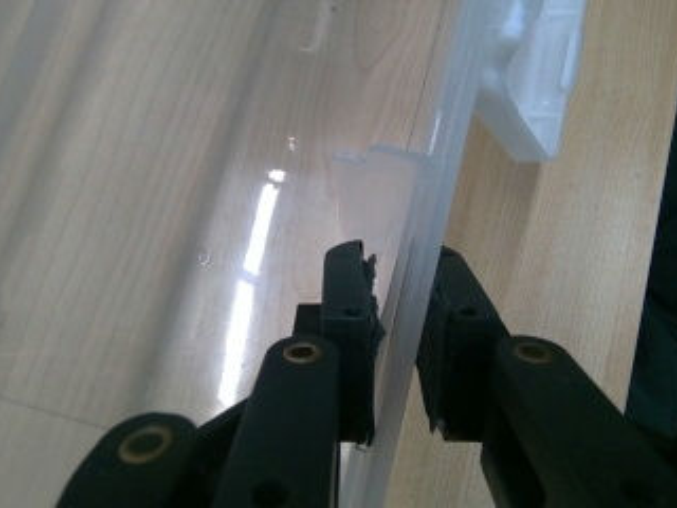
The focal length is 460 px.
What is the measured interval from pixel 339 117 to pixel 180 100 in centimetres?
6.7

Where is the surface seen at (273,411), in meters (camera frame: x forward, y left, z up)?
(0.061, 0.009, -0.021)

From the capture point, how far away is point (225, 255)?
0.18m

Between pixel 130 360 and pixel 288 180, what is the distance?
3.66 inches

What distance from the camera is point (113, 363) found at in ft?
0.58

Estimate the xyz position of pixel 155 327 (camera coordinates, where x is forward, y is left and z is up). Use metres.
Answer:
(0.178, 0.071, -0.028)

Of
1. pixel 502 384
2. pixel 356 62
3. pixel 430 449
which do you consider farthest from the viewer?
pixel 356 62

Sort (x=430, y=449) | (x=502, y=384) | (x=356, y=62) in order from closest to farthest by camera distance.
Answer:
(x=502, y=384), (x=430, y=449), (x=356, y=62)

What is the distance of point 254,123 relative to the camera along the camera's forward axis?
0.19 meters

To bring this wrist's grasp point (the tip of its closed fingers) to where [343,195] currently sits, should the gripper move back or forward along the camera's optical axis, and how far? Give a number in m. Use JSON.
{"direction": "forward", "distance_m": 0.071}

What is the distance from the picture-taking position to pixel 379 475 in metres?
0.08

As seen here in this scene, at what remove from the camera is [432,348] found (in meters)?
0.09

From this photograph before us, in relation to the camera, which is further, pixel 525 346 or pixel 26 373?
pixel 26 373

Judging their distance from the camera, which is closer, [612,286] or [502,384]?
[502,384]

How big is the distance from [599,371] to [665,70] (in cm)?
12.9

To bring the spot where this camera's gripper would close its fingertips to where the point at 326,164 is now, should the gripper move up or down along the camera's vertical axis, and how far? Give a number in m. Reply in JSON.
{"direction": "up", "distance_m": 0.044}

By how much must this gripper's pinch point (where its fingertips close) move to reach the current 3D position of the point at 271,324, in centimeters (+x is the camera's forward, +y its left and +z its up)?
(6.4, 3.6, -2.0)

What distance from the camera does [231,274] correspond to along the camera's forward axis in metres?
0.18

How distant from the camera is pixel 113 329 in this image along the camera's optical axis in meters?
0.18

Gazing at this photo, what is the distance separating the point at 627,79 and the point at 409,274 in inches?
6.66

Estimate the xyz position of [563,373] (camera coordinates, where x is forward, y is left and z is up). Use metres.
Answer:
(0.067, -0.033, -0.017)

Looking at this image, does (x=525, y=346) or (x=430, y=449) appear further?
(x=430, y=449)

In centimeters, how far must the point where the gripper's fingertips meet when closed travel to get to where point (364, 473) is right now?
4.5

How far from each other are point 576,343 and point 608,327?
14 millimetres

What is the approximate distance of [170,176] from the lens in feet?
0.61

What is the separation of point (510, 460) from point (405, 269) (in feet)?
0.12

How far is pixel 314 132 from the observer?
0.19 metres
